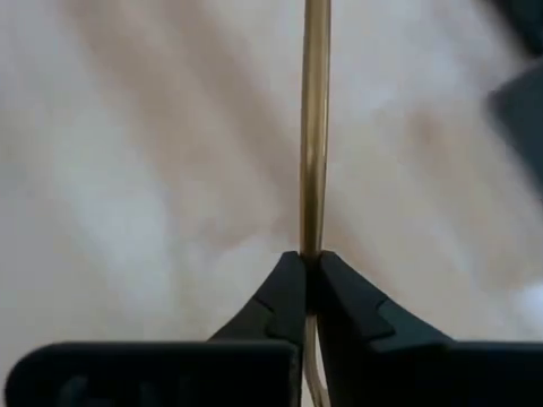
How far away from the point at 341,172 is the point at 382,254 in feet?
0.176

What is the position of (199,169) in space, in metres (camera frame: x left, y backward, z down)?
(0.035, -0.181, -0.017)

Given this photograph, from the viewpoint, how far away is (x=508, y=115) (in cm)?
30.6

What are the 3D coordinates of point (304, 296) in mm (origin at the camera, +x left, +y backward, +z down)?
(-7, -77, 19)

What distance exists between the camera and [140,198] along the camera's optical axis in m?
0.165

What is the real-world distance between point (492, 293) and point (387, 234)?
9.0 cm

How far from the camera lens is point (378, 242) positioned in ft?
0.698

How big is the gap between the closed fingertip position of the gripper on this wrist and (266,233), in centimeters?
7.8

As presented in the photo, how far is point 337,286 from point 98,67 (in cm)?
16.0

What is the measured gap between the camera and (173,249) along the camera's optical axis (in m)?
0.164

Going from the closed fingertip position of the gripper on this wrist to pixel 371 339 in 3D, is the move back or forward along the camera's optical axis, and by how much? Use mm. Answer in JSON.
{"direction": "back", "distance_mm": 50}

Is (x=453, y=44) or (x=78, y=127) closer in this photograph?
(x=78, y=127)

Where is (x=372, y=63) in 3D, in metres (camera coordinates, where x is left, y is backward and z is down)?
(-0.072, -0.261, -0.100)

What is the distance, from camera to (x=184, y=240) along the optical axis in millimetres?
167

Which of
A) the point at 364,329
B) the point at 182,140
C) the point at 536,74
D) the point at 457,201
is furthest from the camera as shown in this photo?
the point at 536,74

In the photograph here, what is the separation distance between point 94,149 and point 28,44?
2.24 inches

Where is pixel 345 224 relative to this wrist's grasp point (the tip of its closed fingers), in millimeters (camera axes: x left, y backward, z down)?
(-30, -98, -7)

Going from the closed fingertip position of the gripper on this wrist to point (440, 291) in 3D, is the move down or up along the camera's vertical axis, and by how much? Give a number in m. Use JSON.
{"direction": "down", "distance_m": 0.035}

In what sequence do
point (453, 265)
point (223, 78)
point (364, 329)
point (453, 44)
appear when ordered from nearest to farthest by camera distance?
point (364, 329), point (223, 78), point (453, 265), point (453, 44)

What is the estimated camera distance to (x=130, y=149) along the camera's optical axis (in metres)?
0.170

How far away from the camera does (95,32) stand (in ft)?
0.594

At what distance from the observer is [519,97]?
0.293 meters

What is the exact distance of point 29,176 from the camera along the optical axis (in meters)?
0.150

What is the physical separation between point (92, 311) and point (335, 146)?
15.4 centimetres

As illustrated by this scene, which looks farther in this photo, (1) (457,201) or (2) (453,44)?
(2) (453,44)

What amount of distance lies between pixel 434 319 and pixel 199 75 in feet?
0.630
